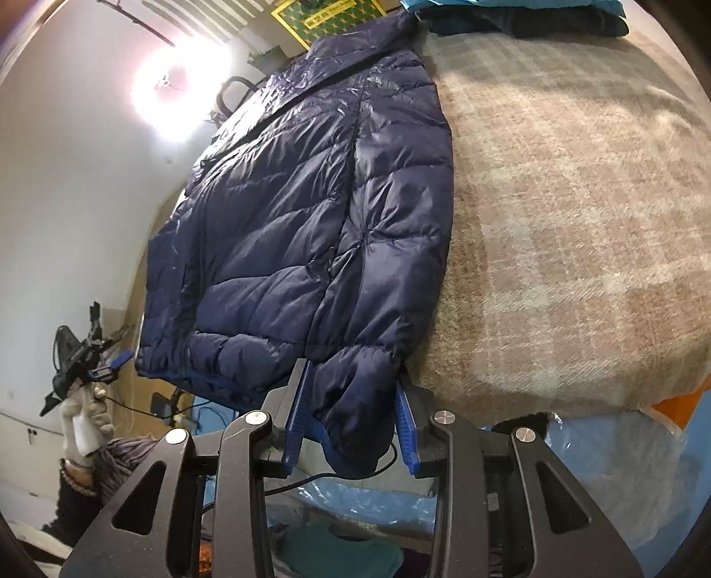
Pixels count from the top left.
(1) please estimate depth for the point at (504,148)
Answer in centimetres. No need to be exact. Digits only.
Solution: 13
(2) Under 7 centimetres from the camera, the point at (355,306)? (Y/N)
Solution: N
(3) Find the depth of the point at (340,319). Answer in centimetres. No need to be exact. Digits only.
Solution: 14
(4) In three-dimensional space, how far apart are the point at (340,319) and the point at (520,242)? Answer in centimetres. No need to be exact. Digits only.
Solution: 10
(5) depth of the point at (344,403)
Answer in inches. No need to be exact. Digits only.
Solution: 5
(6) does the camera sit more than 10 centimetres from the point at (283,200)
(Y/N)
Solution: Y
